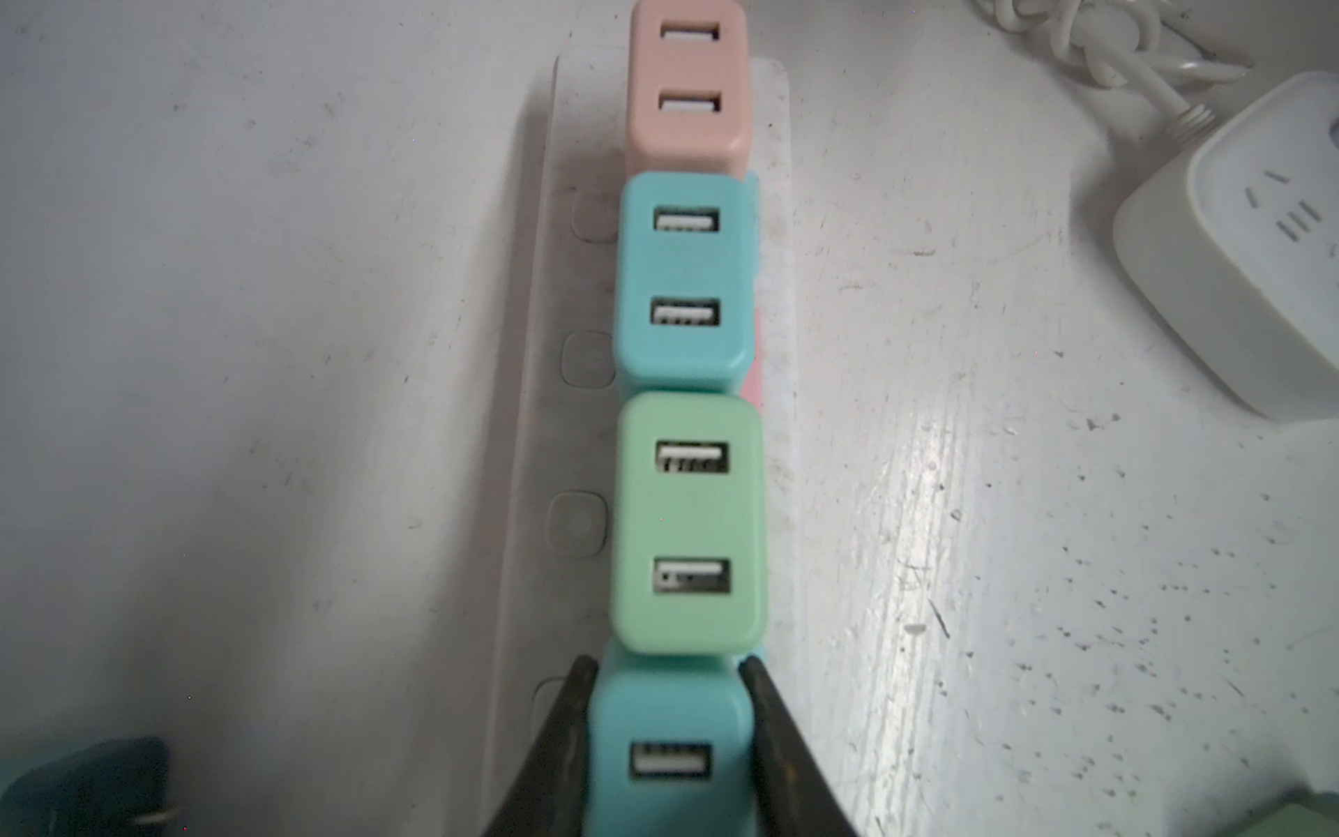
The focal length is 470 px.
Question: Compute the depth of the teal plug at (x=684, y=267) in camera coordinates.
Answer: 8.9 cm

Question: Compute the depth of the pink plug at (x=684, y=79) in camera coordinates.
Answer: 10.0 cm

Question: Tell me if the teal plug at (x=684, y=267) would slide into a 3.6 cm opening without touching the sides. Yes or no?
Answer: Yes

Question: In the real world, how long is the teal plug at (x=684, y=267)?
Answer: 4.2 cm

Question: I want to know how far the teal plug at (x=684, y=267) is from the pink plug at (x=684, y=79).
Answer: 4.2 cm

